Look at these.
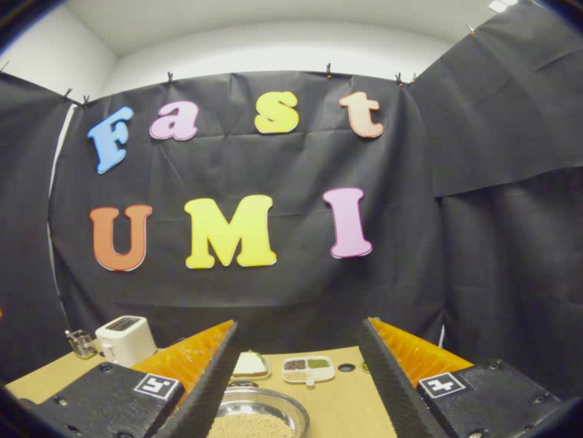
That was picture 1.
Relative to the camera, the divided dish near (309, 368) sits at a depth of 63.7 cm.
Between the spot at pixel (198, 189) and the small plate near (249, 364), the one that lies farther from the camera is the spot at pixel (198, 189).
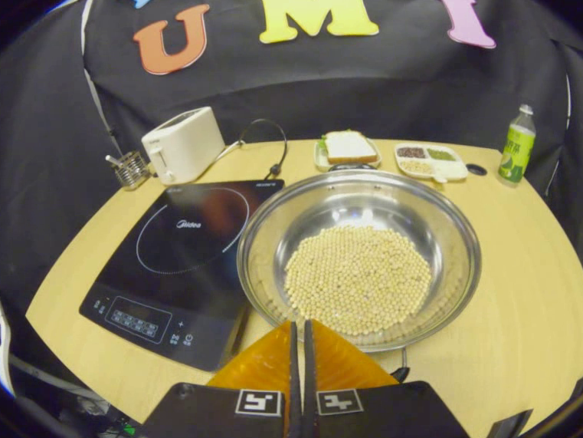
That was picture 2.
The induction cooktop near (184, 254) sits 31.8 cm from the camera.
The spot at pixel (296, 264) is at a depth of 32.3 cm.
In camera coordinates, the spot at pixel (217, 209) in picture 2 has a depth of 39.0 cm.
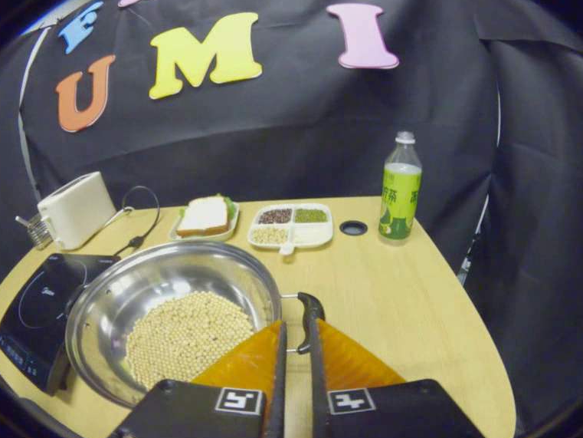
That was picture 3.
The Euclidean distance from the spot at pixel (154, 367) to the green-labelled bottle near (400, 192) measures 42.5 cm.
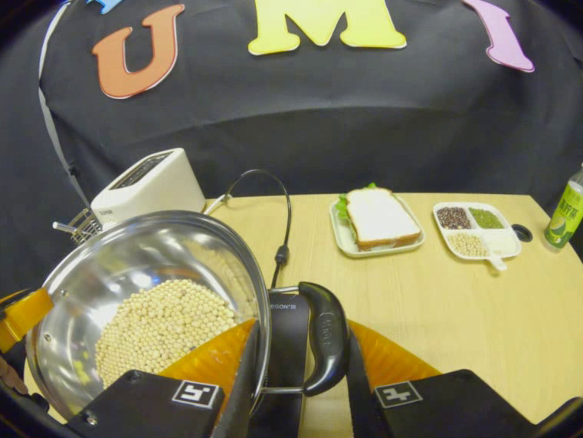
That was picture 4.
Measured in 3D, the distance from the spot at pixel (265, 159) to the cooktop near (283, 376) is 56.7 cm.
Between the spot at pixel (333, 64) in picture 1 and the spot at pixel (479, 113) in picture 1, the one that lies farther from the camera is the spot at pixel (333, 64) in picture 1.
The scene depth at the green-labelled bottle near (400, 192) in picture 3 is 35.4 cm.
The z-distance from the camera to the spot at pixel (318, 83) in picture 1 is 111.8 cm.
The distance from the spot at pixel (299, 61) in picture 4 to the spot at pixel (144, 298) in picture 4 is 59.9 cm.
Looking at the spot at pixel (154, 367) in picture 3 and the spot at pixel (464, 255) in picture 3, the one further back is the spot at pixel (464, 255) in picture 3.
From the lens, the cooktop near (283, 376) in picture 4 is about 18.0 cm away.
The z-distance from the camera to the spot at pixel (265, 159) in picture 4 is 63.3 cm.
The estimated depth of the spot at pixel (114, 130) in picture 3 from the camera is 64.4 cm.
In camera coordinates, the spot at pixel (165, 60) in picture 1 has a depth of 119.7 cm.
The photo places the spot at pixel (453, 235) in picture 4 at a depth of 35.9 cm.
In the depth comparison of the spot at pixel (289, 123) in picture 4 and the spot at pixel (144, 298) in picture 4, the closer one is the spot at pixel (144, 298) in picture 4.
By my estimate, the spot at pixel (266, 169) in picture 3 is 72.8 cm from the camera.
